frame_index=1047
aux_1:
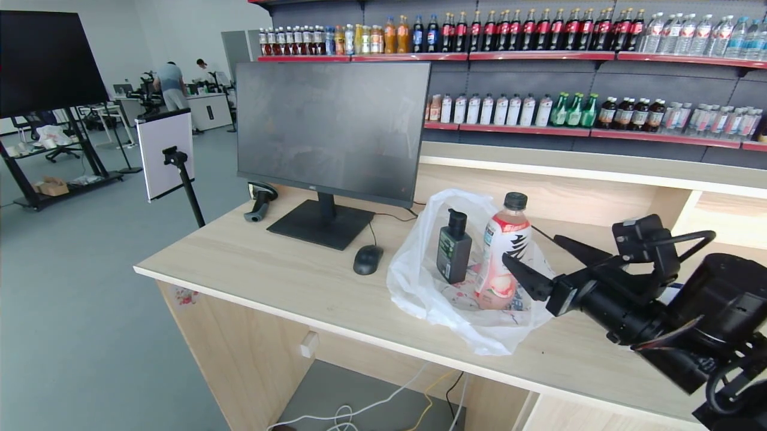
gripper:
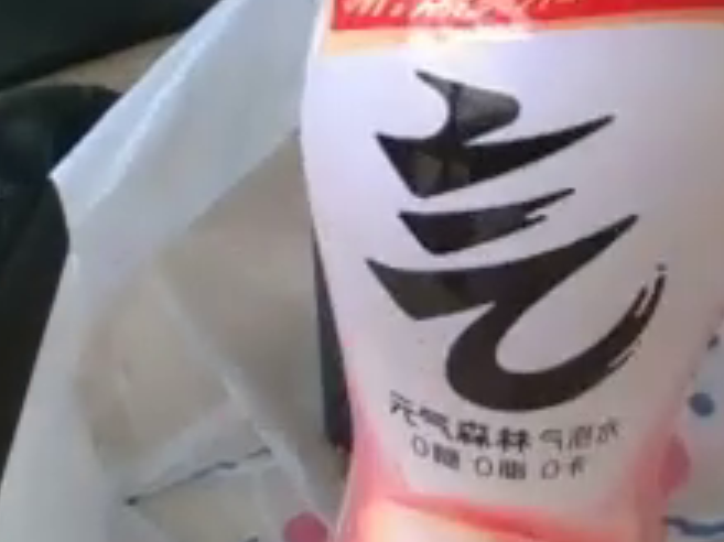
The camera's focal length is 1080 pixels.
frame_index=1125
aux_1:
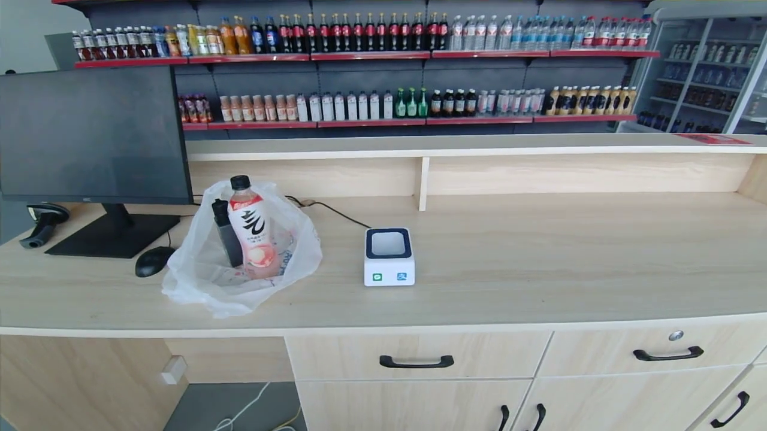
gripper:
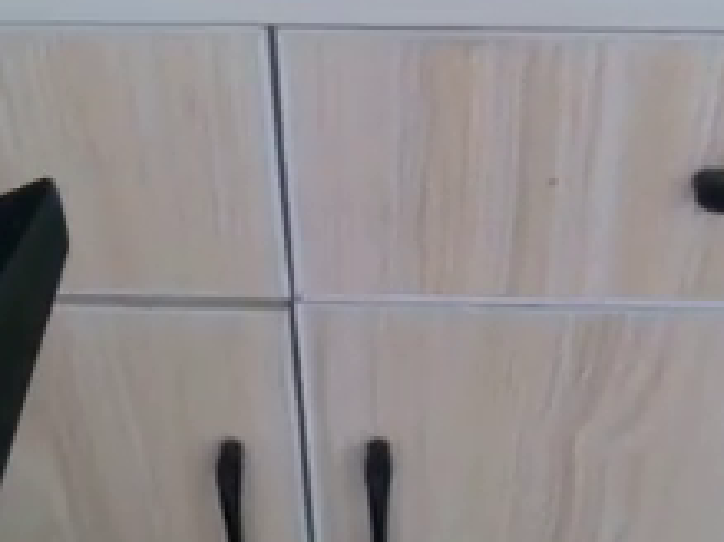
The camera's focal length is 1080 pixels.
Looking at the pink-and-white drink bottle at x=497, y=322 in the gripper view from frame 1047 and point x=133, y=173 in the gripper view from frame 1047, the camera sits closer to the pink-and-white drink bottle at x=497, y=322 in the gripper view from frame 1047.
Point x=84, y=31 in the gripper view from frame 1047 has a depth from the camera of 49 centimetres.
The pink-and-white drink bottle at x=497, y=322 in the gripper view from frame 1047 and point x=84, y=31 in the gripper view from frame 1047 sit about 40 centimetres from each other.
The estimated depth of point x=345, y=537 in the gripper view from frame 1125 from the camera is 59 centimetres.
